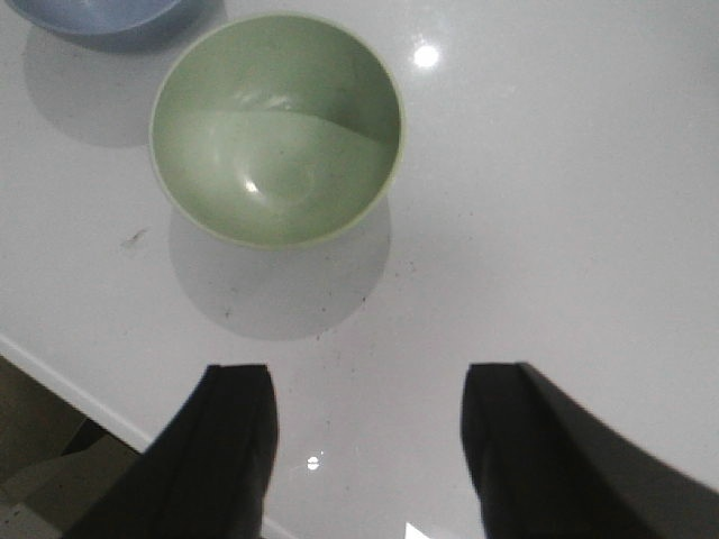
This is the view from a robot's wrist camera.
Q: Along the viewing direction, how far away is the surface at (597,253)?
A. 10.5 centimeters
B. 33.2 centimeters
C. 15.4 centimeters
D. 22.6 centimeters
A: B. 33.2 centimeters
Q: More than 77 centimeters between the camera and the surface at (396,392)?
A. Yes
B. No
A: B. No
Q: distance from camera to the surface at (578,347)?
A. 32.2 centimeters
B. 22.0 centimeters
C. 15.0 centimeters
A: A. 32.2 centimeters
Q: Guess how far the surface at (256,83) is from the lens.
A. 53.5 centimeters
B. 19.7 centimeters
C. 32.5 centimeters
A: C. 32.5 centimeters
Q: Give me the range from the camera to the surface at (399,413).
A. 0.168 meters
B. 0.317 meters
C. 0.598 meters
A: B. 0.317 meters
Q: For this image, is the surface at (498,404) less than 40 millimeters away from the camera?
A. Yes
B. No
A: B. No
